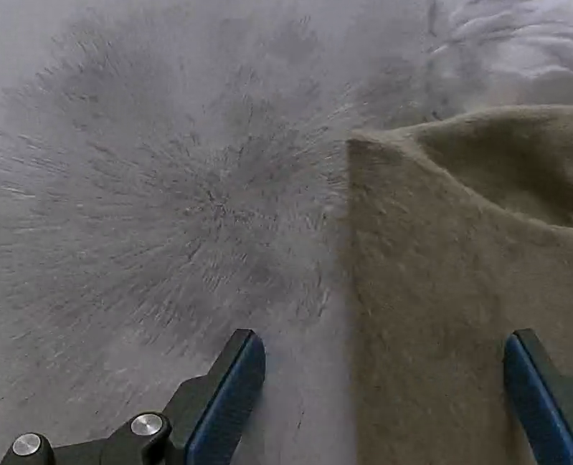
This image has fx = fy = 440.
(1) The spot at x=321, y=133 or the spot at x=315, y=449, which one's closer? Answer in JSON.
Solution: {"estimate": "spot at x=315, y=449"}
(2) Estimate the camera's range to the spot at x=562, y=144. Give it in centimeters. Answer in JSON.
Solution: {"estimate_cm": 13.2}
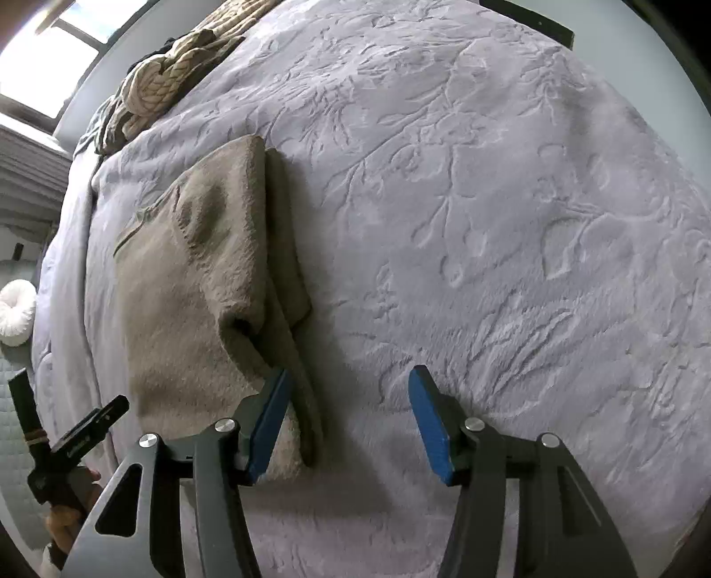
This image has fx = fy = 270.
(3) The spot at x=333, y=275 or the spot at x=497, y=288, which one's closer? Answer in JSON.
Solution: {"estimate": "spot at x=497, y=288"}
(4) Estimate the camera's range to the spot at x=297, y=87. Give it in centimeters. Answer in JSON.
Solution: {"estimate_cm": 21.3}
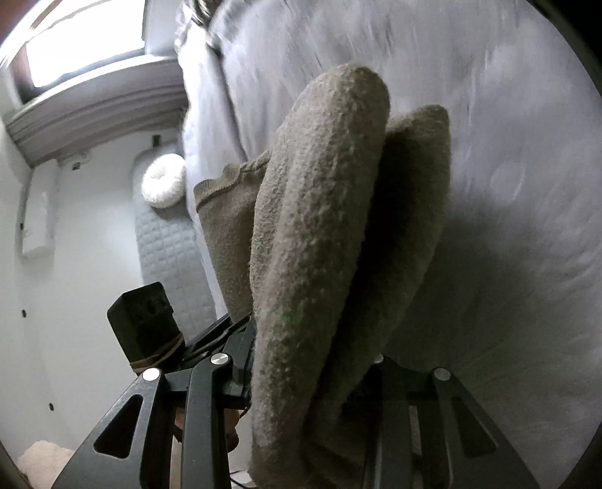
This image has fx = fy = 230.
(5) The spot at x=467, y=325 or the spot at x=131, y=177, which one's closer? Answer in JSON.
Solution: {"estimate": "spot at x=467, y=325"}
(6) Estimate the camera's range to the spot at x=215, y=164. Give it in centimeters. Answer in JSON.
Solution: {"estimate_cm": 52.5}
